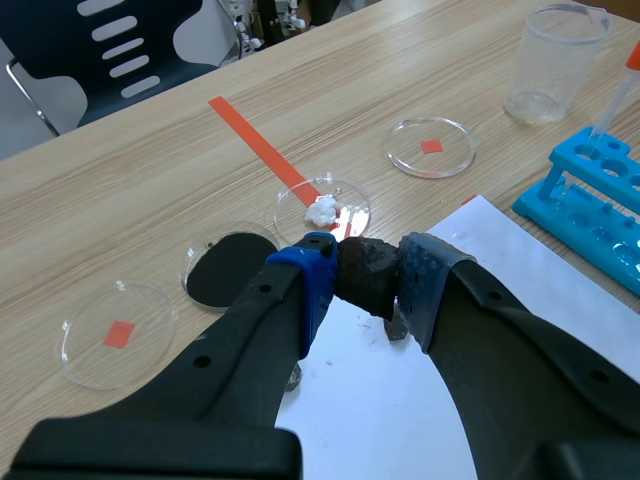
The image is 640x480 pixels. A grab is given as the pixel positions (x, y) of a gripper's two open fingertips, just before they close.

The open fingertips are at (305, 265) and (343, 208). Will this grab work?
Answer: No

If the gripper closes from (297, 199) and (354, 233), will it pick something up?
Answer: Yes

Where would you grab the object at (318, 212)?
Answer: [[303, 205], [348, 223]]

